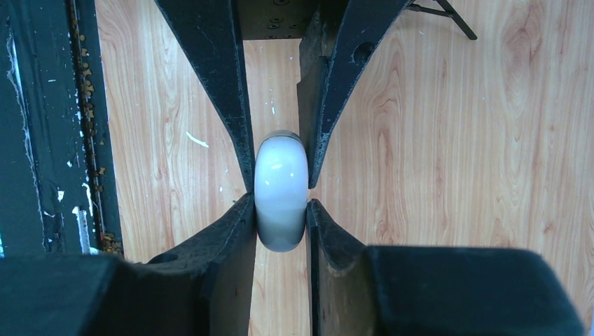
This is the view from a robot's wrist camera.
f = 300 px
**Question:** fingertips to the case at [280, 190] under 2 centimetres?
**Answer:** no

